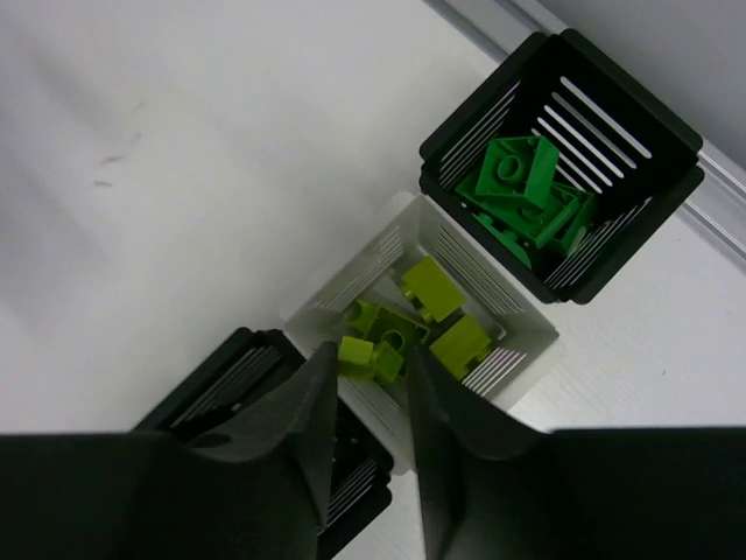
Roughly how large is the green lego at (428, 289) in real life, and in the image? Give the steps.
Actual span ~ 3.1 cm
Edges: (412, 268), (449, 315)
Span in pixels = sqrt((449 - 412)**2 + (315 - 268)**2) = 60 px
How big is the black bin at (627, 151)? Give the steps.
Actual span ~ 8.6 cm
Edges: (479, 86), (645, 241)
Span in pixels = sqrt((645 - 479)**2 + (241 - 86)**2) = 227 px
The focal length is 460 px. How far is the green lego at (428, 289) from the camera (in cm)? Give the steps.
Distance from the camera = focal length * actual span / span in pixels = 460 * 3.1 / 60 = 23.8 cm
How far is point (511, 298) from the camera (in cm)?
18.6
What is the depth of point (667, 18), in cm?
25.7
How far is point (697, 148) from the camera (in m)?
0.166
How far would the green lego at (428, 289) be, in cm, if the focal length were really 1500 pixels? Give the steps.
Distance from the camera = focal length * actual span / span in pixels = 1500 * 3.1 / 60 = 77.5 cm
